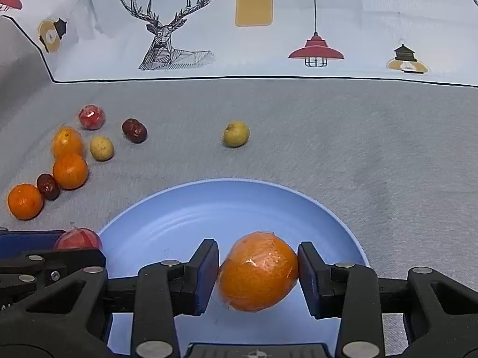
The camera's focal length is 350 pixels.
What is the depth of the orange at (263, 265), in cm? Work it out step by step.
Actual size ≈ 3.4 cm
Edges: (237, 309), (280, 238)
Size in the image = √((280 − 237)² + (309 − 238)²) = 83 px
Depth = focal length × actual size / size in the image = 350 × 3.4 / 83 = 14.3 cm
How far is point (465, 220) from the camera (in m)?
0.254
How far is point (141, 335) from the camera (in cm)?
6.2
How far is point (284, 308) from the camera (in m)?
0.214
